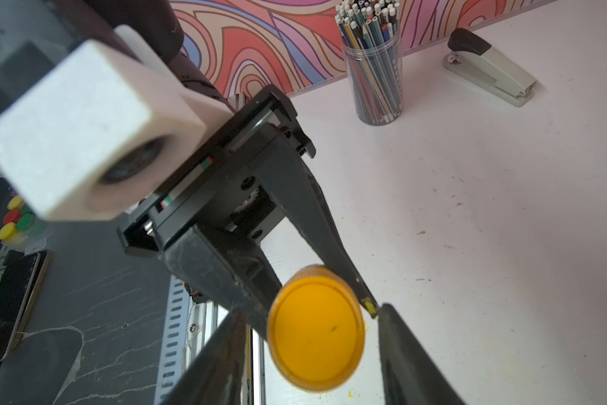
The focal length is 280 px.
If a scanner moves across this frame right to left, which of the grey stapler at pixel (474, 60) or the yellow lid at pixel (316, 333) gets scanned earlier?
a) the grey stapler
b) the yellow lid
a) the grey stapler
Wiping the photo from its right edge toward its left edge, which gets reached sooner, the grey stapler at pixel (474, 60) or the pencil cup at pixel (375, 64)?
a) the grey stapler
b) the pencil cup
a) the grey stapler
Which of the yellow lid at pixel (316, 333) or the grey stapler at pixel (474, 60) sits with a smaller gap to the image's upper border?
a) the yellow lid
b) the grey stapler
b) the grey stapler
